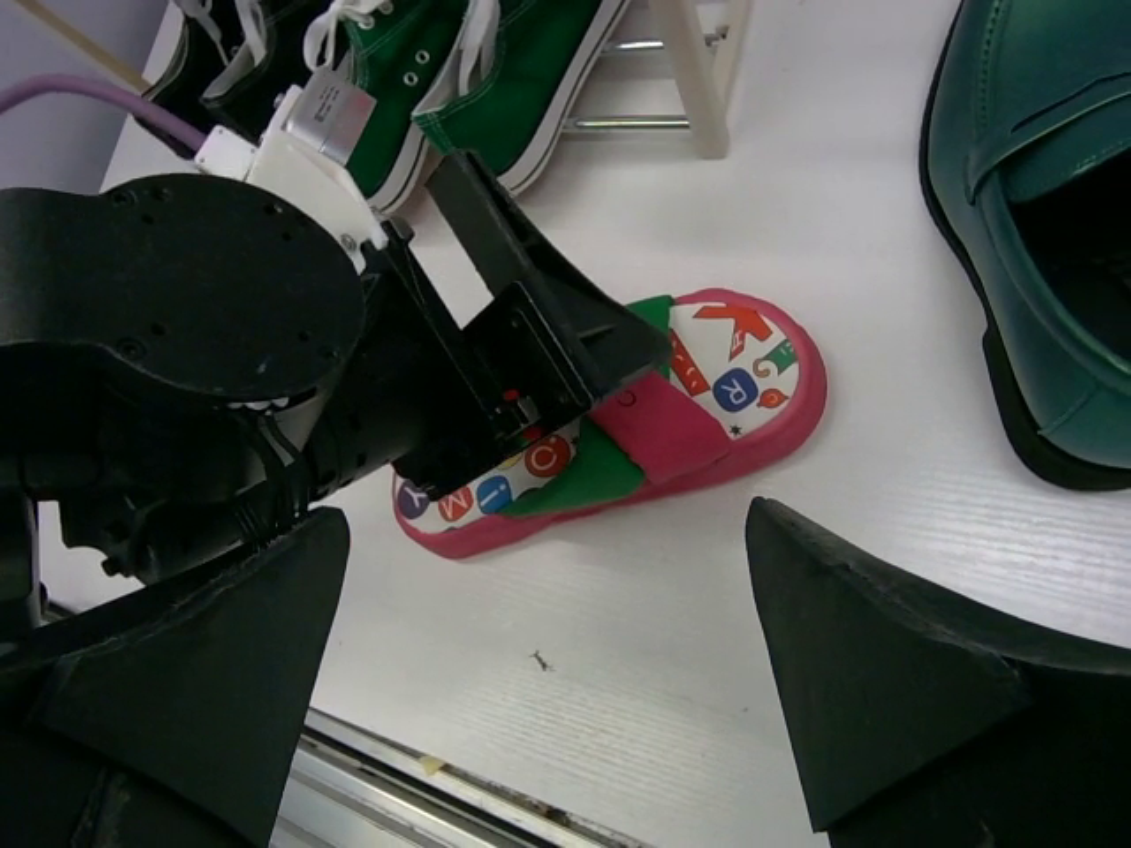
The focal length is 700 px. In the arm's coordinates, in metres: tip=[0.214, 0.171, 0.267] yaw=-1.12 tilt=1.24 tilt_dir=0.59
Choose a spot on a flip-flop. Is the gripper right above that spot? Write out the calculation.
Flip-flop: pixel (736, 405)
Going straight down, the gripper lands at: (741, 607)
Gap right in the image: about 0.012 m
Gap up in the image: about 0.096 m
Image right, in the arm's axes = (cos(yaw), sin(yaw)) = (cos(-1.12), sin(-1.12)) = (0.436, -0.900)
Image up, in the arm's axes = (-sin(yaw), cos(yaw)) = (0.900, 0.436)
Move = gap right * image right + gap up * image up = 0.012 * (0.436, -0.900) + 0.096 * (0.900, 0.436) = (0.092, 0.031) m
Goal = tip + move = (0.214, 0.171) + (0.092, 0.031) = (0.306, 0.202) m
Distance to move = sqrt(0.092^2 + 0.031^2) = 0.097 m
Lined up (within 0.02 m)? 0.097 >= 0.02, so no
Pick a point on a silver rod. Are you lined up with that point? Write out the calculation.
Silver rod: pixel (619, 122)
Going straight down, the gripper lands at: (741, 607)
Gap right in the image: about -0.045 m
Gap up in the image: about 0.304 m
Image right, in the arm's axes = (cos(yaw), sin(yaw)) = (cos(-1.12), sin(-1.12)) = (0.436, -0.900)
Image up, in the arm's axes = (-sin(yaw), cos(yaw)) = (0.900, 0.436)
Move = gap right * image right + gap up * image up = -0.045 * (0.436, -0.900) + 0.304 * (0.900, 0.436) = (0.254, 0.173) m
Goal = tip + move = (0.214, 0.171) + (0.254, 0.173) = (0.468, 0.344) m
Distance to move = sqrt(0.254^2 + 0.173^2) = 0.307 m
Lined up (within 0.02 m)? 0.307 >= 0.02, so no
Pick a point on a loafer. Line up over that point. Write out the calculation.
Loafer: pixel (1027, 124)
Going straight down, the gripper lands at: (741, 607)
Gap right in the image: about 0.155 m
Gap up in the image: about 0.193 m
Image right, in the arm's axes = (cos(yaw), sin(yaw)) = (cos(-1.12), sin(-1.12)) = (0.436, -0.900)
Image up, in the arm's axes = (-sin(yaw), cos(yaw)) = (0.900, 0.436)
Move = gap right * image right + gap up * image up = 0.155 * (0.436, -0.900) + 0.193 * (0.900, 0.436) = (0.241, -0.055) m
Goal = tip + move = (0.214, 0.171) + (0.241, -0.055) = (0.455, 0.116) m
Distance to move = sqrt(0.241^2 + (-0.055)^2) = 0.247 m
Lined up before moving (within 0.02 m)? 0.247 >= 0.02, so no
